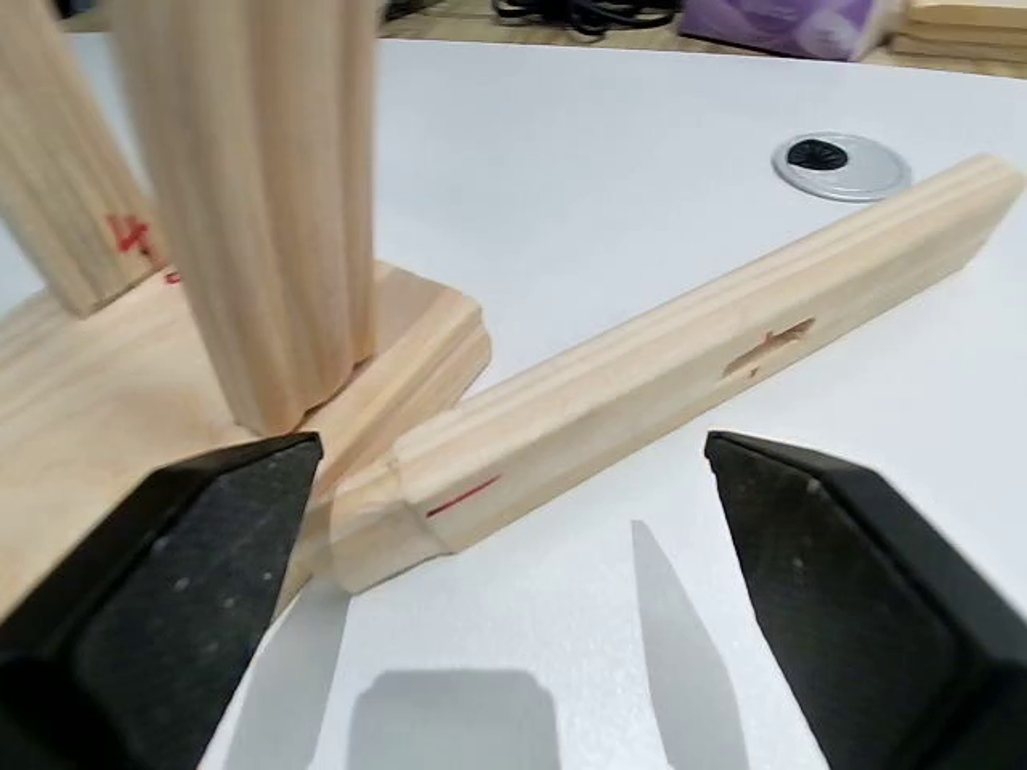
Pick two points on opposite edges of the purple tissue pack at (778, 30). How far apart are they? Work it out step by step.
Actual size: about 12.9 cm
Edges: (679, 30), (884, 30)
Size in pixels = 884 - 679 = 205 px
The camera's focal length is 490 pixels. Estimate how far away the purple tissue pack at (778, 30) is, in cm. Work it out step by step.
Depth = focal length * actual size / size in pixels = 490 * 12.9 / 205 = 30.8 cm
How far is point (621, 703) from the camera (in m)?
0.111
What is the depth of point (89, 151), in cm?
14.4
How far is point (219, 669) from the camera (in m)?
0.067
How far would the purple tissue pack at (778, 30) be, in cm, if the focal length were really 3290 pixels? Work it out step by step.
Depth = focal length * actual size / size in pixels = 3290 * 12.9 / 205 = 207.0 cm
